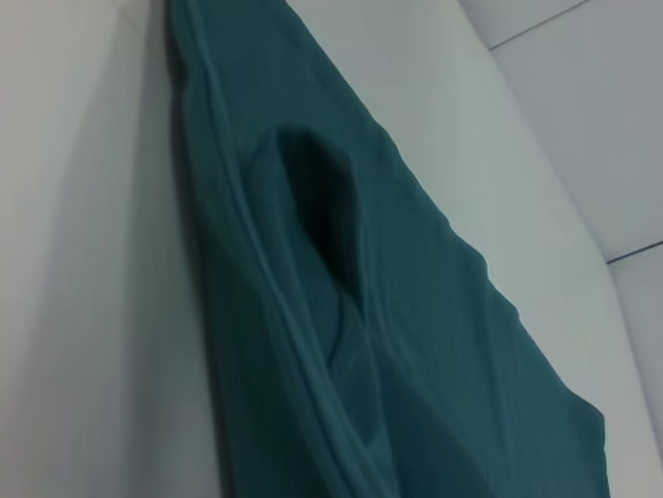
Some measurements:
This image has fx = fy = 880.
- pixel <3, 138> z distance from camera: 8.9 inches.
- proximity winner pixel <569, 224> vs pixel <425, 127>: Pixel <425, 127>.
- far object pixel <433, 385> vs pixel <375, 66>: Pixel <375, 66>.
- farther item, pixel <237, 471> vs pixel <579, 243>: Pixel <579, 243>.
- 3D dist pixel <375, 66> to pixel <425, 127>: 3.0 inches.
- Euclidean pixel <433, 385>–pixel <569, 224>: 25.0 inches.
